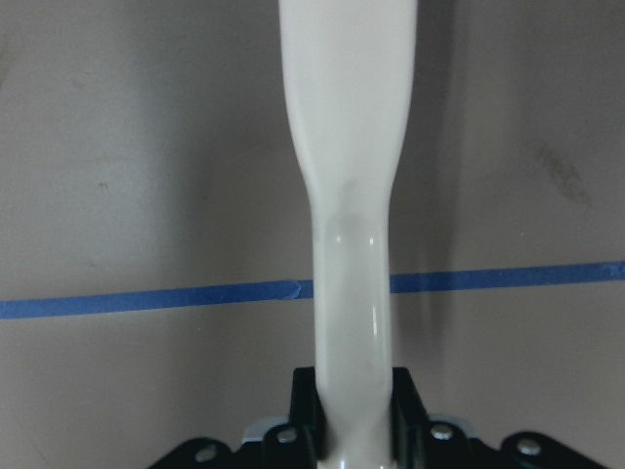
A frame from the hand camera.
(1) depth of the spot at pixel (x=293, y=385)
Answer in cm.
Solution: 14.4 centimetres
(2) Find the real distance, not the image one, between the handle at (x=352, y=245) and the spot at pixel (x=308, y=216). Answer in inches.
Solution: 3.0 inches
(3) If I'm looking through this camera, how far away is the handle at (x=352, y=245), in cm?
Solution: 14.0 centimetres
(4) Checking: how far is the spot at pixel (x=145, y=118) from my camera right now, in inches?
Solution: 8.0 inches
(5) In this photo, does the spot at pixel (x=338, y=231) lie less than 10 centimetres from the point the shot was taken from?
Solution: no
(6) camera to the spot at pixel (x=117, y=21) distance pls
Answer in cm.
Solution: 19.1 centimetres
